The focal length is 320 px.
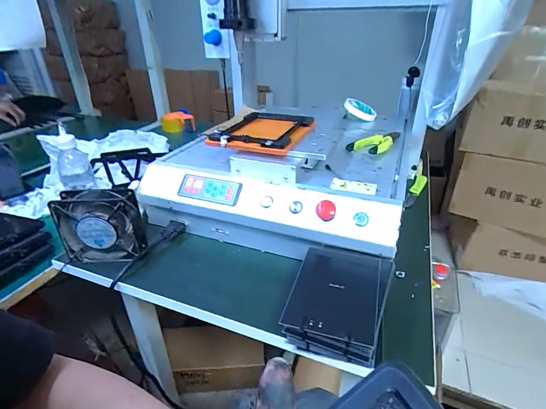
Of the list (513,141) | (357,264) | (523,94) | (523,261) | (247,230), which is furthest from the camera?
(523,261)

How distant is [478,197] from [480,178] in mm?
92

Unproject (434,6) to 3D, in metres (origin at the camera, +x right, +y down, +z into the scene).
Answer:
(0.305, -0.375, 0.605)

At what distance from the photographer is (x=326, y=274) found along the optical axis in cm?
51.2

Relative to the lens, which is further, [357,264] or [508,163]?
[508,163]

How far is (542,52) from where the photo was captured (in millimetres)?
1058

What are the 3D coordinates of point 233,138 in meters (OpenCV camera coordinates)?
(-0.070, -0.116, 0.563)

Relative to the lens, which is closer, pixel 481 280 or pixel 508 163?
pixel 508 163

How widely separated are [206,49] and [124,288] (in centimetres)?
70.4

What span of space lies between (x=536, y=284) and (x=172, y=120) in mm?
1755

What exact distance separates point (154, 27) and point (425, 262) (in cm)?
115.2

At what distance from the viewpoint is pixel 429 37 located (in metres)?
0.66

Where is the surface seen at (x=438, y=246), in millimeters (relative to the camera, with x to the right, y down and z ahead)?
(918, 237, 1782)

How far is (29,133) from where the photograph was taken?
4.299 feet

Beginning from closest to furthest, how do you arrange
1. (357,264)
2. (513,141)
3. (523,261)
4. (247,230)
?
(357,264)
(247,230)
(513,141)
(523,261)

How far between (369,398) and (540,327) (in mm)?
1676

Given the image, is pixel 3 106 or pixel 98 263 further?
pixel 3 106

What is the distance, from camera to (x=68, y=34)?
1.36 meters

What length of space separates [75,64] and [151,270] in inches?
52.35

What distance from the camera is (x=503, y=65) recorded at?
103.8 cm

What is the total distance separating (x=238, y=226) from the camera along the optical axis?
549mm

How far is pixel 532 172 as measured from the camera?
4.150 feet

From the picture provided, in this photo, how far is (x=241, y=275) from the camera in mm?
560
